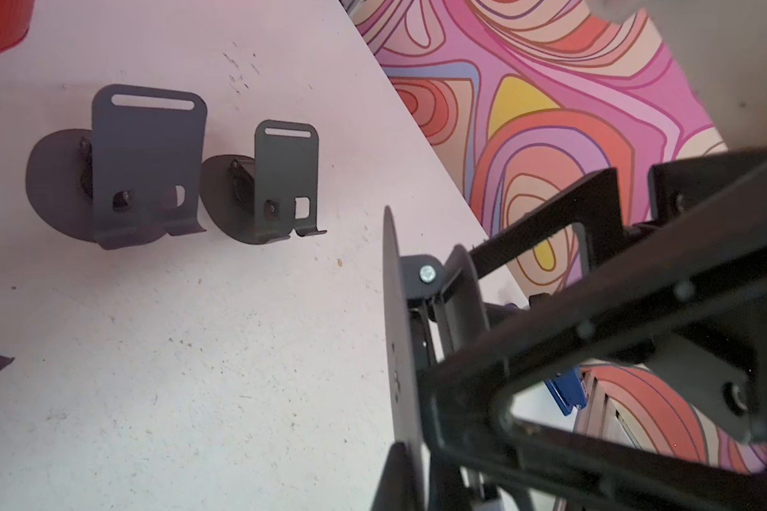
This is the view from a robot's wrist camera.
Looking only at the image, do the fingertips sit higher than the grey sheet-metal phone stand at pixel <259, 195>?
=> no
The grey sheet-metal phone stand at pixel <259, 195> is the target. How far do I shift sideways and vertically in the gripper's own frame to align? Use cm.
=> left by 10.5 cm / down by 2.5 cm
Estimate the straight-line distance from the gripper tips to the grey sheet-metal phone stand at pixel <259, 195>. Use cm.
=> 24.3 cm
